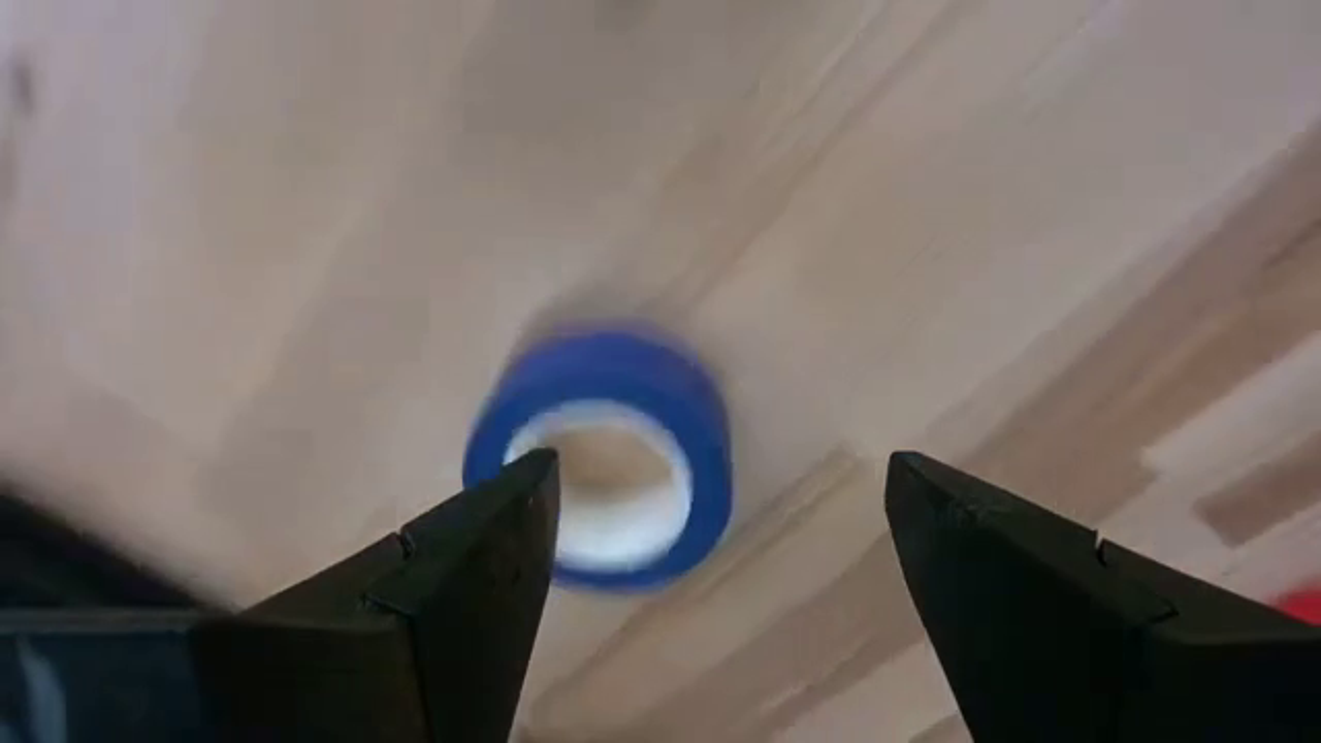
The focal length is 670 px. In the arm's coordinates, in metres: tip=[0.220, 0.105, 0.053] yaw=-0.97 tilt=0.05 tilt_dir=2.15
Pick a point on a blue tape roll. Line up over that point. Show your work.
Blue tape roll: at (616, 372)
Going straight down, the gripper lands at: (719, 376)
Gap right in the image ≈ -0.023 m
Gap up in the image ≈ 0.006 m
Image right, in the arm's axes = (cos(yaw), sin(yaw)) = (cos(-0.97), sin(-0.97)) = (0.565, -0.825)
Image up, in the arm's axes = (-sin(yaw), cos(yaw)) = (0.825, 0.565)
Move = gap right × image right + gap up × image up = -0.023 × (0.565, -0.825) + 0.006 × (0.825, 0.565) = (-0.008, 0.022) m
Target = tip + move = (0.220, 0.105) + (-0.008, 0.022) = (0.212, 0.127) m
Distance to move = √((-0.008)² + 0.022²) = 0.023 m
Lined up before moving (within 0.02 m)? 0.023 ≥ 0.02, so no
